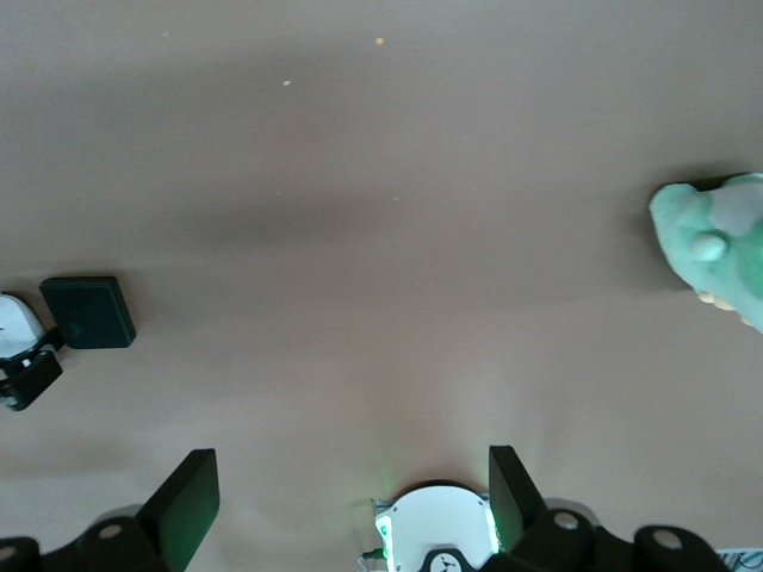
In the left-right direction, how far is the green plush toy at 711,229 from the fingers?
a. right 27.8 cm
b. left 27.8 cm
a
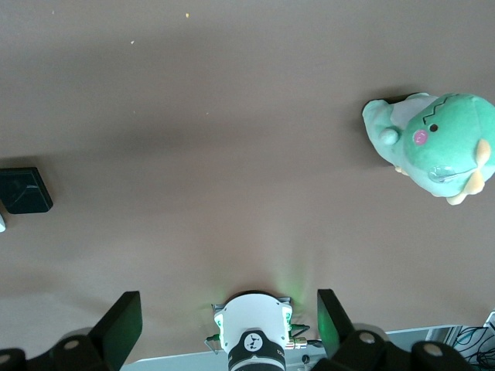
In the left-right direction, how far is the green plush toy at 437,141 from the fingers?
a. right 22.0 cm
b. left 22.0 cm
a
